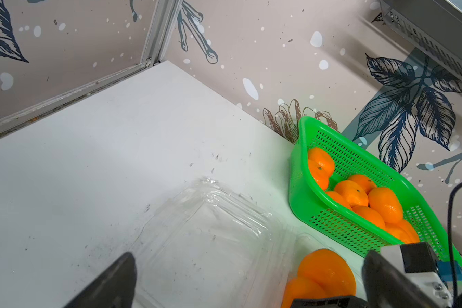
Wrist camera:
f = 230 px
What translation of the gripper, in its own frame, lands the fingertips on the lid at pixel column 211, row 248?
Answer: left 4.9 cm; down 18.7 cm; forward 15.0 cm
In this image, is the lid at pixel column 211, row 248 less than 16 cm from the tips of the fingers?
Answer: no
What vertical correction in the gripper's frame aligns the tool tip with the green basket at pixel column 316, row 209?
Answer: down 20.9 cm
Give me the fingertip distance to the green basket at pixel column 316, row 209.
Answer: 33.9 cm
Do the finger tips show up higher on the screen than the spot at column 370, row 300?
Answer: yes
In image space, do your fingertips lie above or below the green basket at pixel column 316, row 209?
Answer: below
